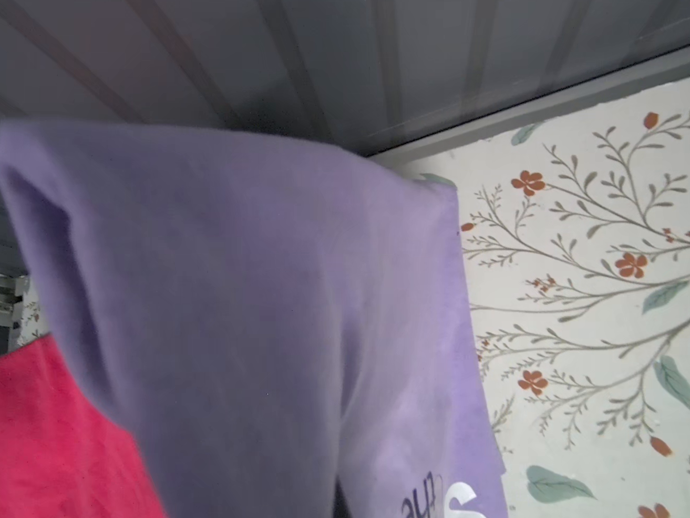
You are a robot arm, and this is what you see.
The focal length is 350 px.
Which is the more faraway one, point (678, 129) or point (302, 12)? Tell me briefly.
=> Probably point (678, 129).
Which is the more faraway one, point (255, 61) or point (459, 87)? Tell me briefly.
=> Probably point (459, 87).
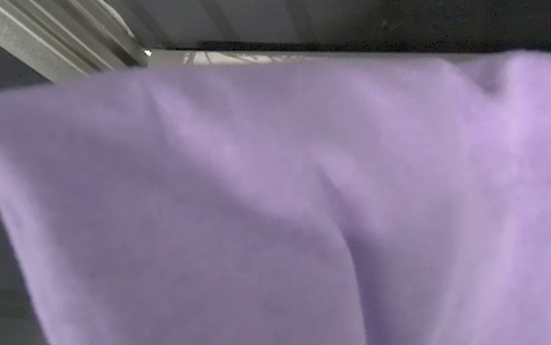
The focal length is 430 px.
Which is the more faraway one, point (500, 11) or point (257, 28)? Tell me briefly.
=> Probably point (257, 28).
